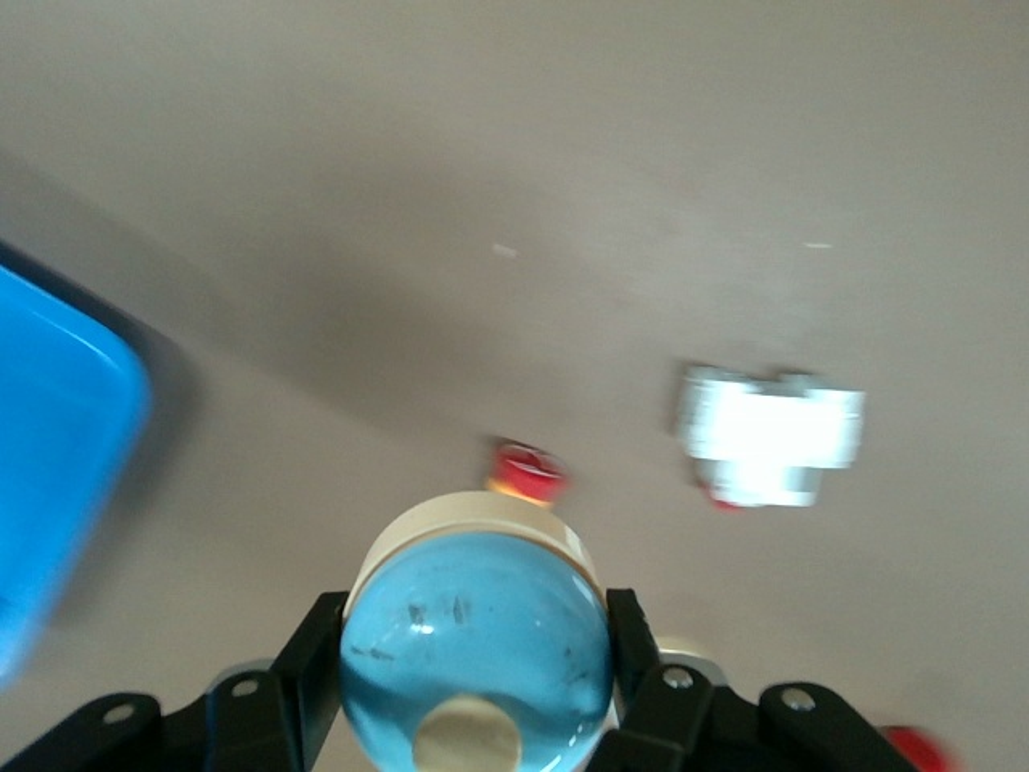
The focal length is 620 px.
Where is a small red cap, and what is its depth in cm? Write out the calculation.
Position in the image: (534, 473)
Edges: (496, 460), (566, 484)
Span in the image = sqrt((566 - 496)^2 + (484 - 460)^2) = 74 px
Real span: about 4.1 cm
Distance = focal length * real span / span in the image = 620 * 4.1 / 74 = 34.4 cm
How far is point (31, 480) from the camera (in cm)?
37.0
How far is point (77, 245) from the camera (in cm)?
33.6
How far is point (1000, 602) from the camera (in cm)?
38.1
